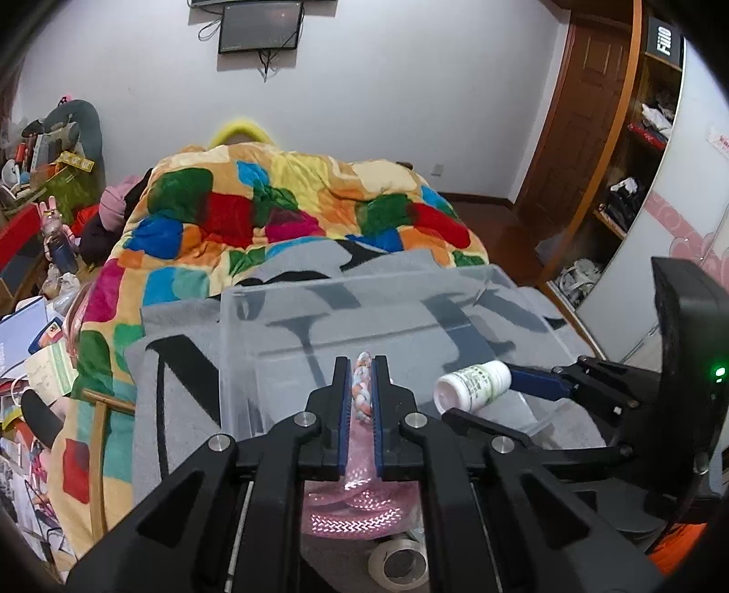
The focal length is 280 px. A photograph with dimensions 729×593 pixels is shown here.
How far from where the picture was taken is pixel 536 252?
163.8cm

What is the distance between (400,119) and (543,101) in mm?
1313

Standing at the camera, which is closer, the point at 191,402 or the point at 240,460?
the point at 240,460

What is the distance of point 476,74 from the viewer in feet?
4.29

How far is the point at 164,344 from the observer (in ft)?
0.72

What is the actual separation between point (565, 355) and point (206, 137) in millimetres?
1692

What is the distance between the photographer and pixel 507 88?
141.6 centimetres

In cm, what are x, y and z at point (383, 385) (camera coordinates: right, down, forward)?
(0.7, 3.3, 10.0)

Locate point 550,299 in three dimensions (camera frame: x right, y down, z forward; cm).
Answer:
(102.3, 2.3, 129.8)

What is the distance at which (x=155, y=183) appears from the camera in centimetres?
46.2

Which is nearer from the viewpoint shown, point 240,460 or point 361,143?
point 240,460

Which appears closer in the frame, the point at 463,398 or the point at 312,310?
the point at 463,398

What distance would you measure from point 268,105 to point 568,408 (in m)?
1.66

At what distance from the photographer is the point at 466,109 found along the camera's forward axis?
150.5 centimetres

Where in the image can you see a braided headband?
[362, 388]

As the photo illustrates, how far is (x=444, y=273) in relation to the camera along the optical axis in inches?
9.48

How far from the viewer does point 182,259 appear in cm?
45.9

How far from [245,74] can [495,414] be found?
1.63 m
